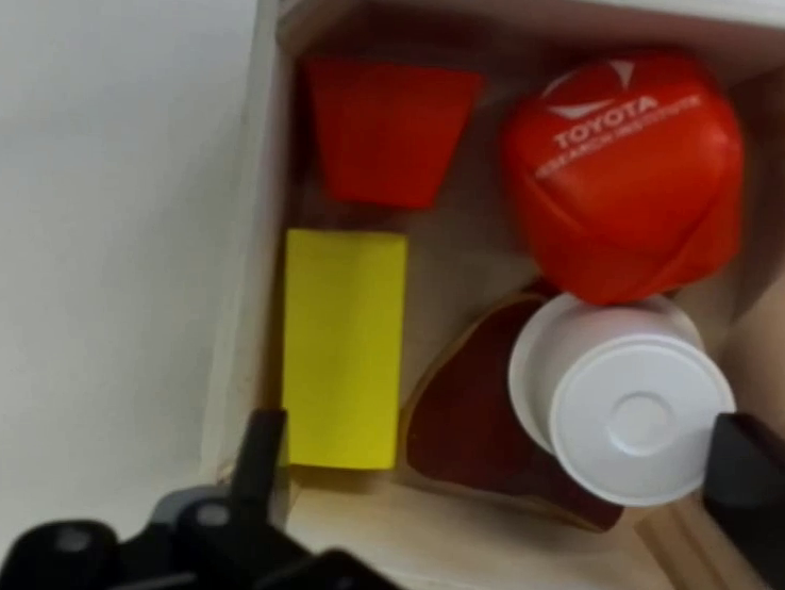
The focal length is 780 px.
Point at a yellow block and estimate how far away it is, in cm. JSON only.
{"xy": [345, 265], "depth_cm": 18.6}
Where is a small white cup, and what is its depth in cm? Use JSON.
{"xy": [619, 391], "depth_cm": 16.0}
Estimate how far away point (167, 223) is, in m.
0.231
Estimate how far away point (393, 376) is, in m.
0.191
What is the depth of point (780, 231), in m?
0.192
